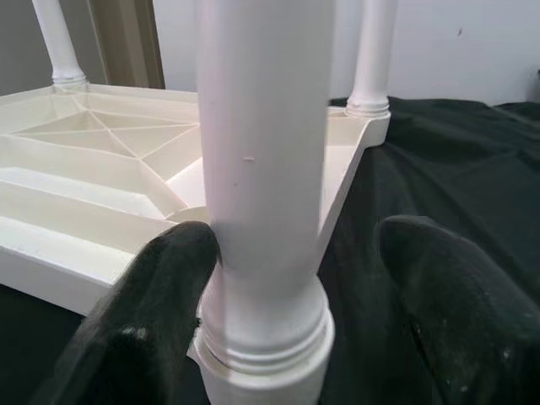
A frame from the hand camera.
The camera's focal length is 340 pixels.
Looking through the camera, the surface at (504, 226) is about 8.3 inches away.
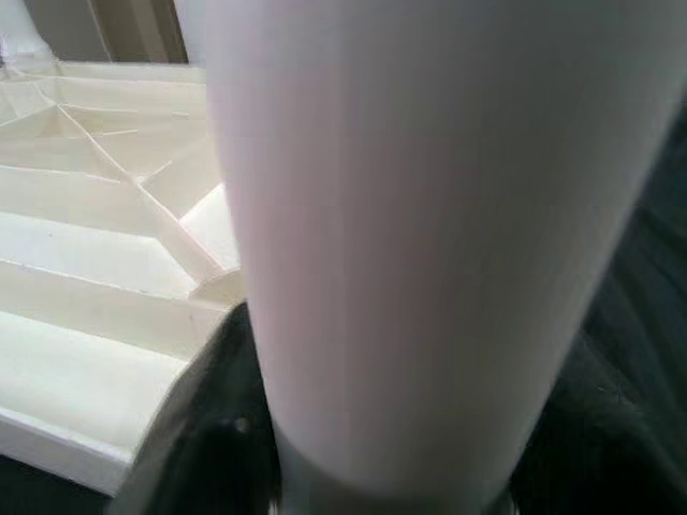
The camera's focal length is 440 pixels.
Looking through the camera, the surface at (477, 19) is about 1.4 inches away.
